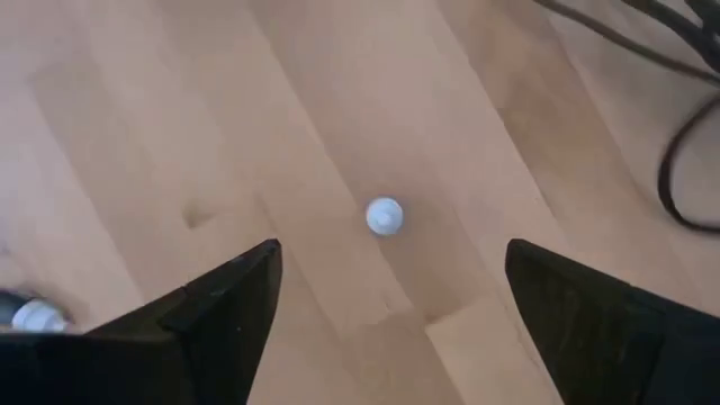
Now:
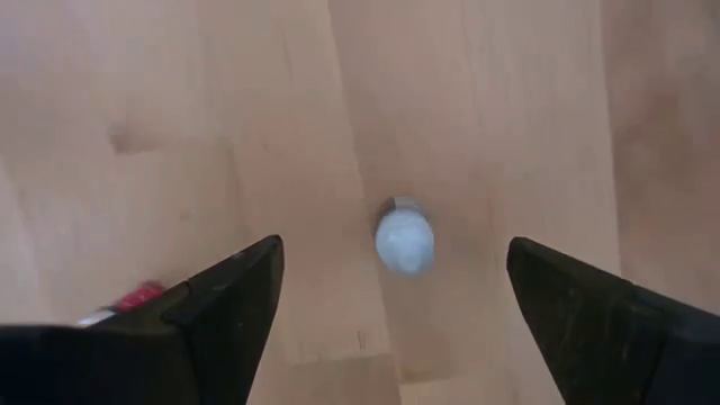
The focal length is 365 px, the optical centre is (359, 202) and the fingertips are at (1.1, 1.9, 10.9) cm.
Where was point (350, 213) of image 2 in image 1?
[348, 215]
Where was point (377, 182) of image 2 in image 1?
[361, 191]
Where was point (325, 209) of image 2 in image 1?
[332, 218]
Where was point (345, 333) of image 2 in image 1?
[373, 299]
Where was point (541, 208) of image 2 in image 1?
[471, 173]
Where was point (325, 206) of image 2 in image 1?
[331, 216]
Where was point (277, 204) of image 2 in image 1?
[300, 225]
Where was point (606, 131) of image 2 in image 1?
[493, 112]
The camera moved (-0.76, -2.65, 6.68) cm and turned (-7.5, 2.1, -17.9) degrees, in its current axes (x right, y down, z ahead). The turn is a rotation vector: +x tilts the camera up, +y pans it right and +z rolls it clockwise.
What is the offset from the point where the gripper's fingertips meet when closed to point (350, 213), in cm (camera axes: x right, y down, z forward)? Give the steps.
In image 1: (348, 215)
Lens distortion: small
Without the rotation = (348, 215) rotated by (7.5, -2.1, 17.9) degrees = (339, 162)
Parallax in y = 162 − 213 = -51 px
Pixels from centre = 162 − 202 = -40 px
Depth = (focal length × move down − pixels from centre × move ahead) ÷ parallax = (365 × (-2.65) − (-40) × 6.68) ÷ (-51) = (-967.25 − (-267.2)) ÷ (-51) = -700.05 ÷ (-51) = 13.7 cm
Right of the camera = (x − centre x) × depth ÷ focal length = (350 − 359) × 13.7 ÷ 365 = -0.3 cm
Down from the camera = (y − centre y) × depth ÷ focal length = (213 − 202) × 13.7 ÷ 365 = 0.4 cm
Offset = (right, down, depth) − fingertips = (-0.3, 0.4, 13.7) − (1.1, 1.9, 10.9) = (-1.4, -1.5, 2.8) cm
Between the fingers? no
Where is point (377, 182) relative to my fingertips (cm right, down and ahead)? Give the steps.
In image 1: (361, 191)
Lens distortion: small
Without the rotation = (361, 191) rotated by (7.5, -2.1, 17.9) degrees = (359, 143)
Parallax in y = 143 − 182 = -39 px
Pixels from centre = 143 − 202 = -59 px
Depth = (focal length × move down − pixels from centre × move ahead) ÷ parallax = (365 × (-2.65) − (-59) × 6.68) ÷ (-39) = (-967.25 − (-394.12)) ÷ (-39) = -573.13 ÷ (-39) = 14.7 cm
Right of the camera = (x − centre x) × depth ÷ focal length = (377 − 359) × 14.7 ÷ 365 = 0.7 cm
Down from the camera = (y − centre y) × depth ÷ focal length = (182 − 202) × 14.7 ÷ 365 = -0.8 cm
Offset = (right, down, depth) − fingertips = (0.7, -0.8, 14.7) − (1.1, 1.9, 10.9) = (-0.4, -2.7, 3.8) cm
Between the fingers? no
